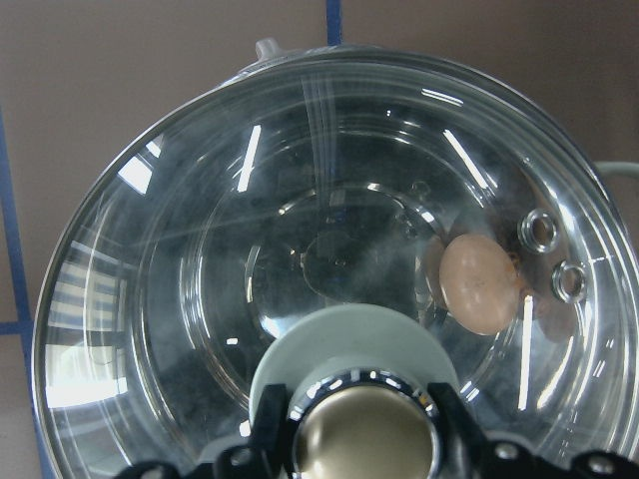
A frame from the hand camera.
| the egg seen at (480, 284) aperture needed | 4 centimeters |
